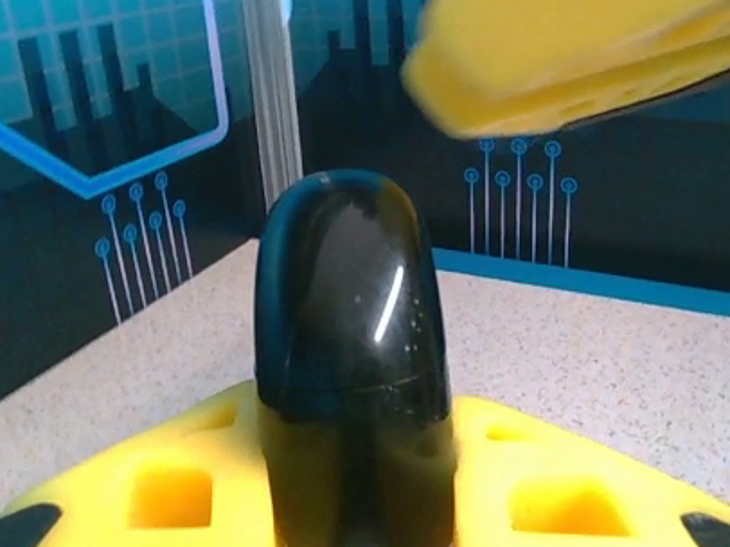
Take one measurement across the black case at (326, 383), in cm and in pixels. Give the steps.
Real size ≈ 1.9 cm
Edge pixels: (258, 391), (446, 371)
Apparent size = √((446 - 258)² + (391 - 371)²) = 189 px
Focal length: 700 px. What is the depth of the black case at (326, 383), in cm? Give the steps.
Depth = focal length × real size / apparent size = 700 × 1.9 / 189 = 7.0 cm
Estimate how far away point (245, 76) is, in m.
0.857
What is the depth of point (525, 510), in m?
0.068
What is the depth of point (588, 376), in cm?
57.4
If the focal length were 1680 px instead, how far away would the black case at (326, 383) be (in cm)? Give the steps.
Depth = focal length × real size / apparent size = 1680 × 1.9 / 189 = 16.9 cm
